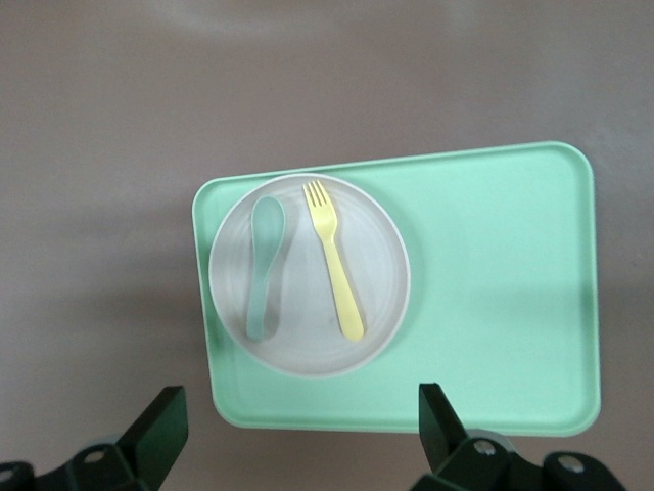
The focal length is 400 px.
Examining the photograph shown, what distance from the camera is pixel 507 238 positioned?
366mm

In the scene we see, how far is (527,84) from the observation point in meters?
0.352

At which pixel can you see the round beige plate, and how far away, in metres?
(304, 308), 0.409 metres

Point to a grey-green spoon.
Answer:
[264,266]

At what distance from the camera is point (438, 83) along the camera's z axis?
36.7cm

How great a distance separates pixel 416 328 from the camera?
391 millimetres

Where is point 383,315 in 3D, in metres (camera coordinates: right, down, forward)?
(0.054, 0.068, 0.393)

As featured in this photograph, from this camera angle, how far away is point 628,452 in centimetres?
36.4

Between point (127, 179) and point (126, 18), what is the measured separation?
172 mm

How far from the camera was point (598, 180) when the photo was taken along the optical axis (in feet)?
1.142

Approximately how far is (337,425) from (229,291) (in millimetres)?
182

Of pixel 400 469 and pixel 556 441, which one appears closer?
pixel 556 441

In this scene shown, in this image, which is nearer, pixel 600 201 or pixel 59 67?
pixel 600 201

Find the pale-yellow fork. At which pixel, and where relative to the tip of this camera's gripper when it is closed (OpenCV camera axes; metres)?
(336, 264), offset (0.018, -0.043, 0.226)

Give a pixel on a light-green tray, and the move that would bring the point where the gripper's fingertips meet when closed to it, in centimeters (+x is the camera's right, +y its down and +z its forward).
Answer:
(491,287), offset (16.3, -2.1, 20.9)

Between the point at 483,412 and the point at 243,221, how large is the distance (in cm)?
30.3

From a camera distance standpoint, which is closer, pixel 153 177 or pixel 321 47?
pixel 321 47

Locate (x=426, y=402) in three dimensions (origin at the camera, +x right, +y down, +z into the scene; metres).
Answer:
(0.033, 0.053, 0.134)

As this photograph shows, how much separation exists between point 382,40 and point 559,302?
0.296 meters

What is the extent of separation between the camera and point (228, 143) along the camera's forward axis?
413mm

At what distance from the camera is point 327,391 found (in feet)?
1.363
